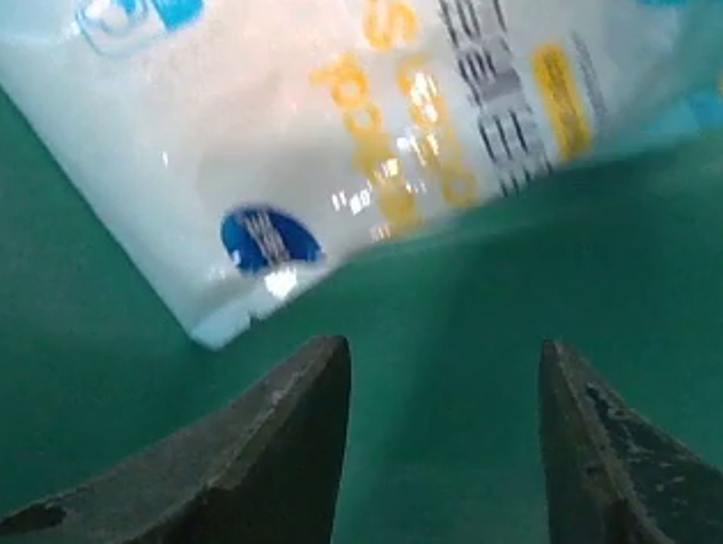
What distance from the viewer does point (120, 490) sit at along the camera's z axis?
8.8 cm

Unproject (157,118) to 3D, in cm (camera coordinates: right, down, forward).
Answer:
(-3.4, -2.6, 15.5)

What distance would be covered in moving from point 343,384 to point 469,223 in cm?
7.9

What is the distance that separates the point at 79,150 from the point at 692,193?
126 mm

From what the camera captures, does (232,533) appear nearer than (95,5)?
Yes

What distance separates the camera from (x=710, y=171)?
0.193 m

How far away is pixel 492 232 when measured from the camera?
0.211 meters

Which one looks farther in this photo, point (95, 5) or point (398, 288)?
point (398, 288)

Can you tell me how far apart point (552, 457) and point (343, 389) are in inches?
1.53

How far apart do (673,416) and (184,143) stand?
0.325ft

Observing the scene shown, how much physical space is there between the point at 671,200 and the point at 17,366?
13.5cm

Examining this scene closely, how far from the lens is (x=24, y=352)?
0.156m

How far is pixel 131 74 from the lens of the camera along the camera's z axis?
151 millimetres

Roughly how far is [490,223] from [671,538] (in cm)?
14.5

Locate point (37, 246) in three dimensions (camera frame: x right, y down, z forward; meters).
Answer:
(-0.055, -0.004, 0.162)

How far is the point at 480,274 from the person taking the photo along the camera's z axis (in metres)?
0.204

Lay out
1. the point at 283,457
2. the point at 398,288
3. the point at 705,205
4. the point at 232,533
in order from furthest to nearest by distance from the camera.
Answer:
the point at 398,288 → the point at 705,205 → the point at 283,457 → the point at 232,533

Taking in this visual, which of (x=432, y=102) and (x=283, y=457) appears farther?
(x=432, y=102)

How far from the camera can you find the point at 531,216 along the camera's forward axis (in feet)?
0.681

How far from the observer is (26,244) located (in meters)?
0.159

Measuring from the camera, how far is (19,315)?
157 mm

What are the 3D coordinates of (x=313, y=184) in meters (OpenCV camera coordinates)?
(-0.008, -0.015, 0.160)

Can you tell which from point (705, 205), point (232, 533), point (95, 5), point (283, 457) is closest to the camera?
point (232, 533)
